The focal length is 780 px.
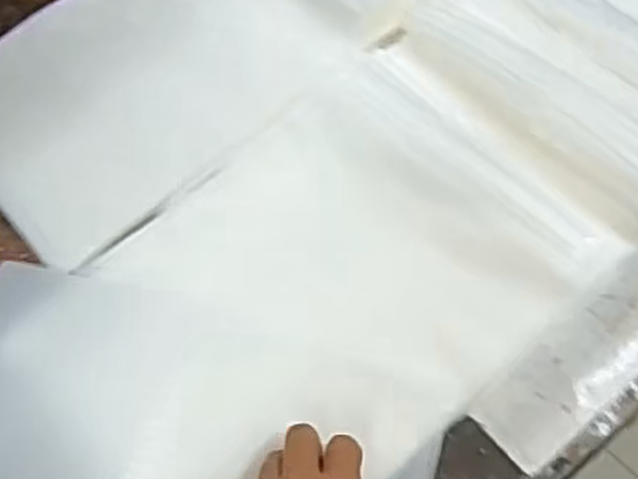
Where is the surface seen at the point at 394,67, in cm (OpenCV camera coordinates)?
(6.1, -14.0, 63.0)

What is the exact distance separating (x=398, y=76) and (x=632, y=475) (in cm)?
100.1

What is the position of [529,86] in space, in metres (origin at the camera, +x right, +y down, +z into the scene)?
(0.159, -0.117, 0.596)

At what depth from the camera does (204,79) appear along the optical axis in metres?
0.679

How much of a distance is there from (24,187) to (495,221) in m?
0.375

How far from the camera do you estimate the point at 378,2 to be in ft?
2.148

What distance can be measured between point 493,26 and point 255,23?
0.208 m

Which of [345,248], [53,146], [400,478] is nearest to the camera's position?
[400,478]

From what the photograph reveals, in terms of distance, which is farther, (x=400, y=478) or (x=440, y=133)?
(x=440, y=133)

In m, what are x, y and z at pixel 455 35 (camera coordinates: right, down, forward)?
(0.110, -0.166, 0.630)

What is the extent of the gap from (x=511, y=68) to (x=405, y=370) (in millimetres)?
246

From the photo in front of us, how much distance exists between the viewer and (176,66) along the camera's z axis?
687 mm

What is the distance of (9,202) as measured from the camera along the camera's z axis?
2.063 feet

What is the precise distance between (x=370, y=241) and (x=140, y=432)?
0.203m

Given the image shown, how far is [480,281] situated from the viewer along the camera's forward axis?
1.810ft

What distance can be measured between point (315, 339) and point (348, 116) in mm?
184

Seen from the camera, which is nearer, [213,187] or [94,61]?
[213,187]

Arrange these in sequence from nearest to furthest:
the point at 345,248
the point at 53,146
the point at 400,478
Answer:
the point at 400,478, the point at 345,248, the point at 53,146

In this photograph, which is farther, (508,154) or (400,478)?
(508,154)

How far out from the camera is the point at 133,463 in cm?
50.6

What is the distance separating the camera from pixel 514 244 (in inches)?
21.89

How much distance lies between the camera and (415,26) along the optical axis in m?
0.644

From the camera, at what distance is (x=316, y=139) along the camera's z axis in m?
0.612
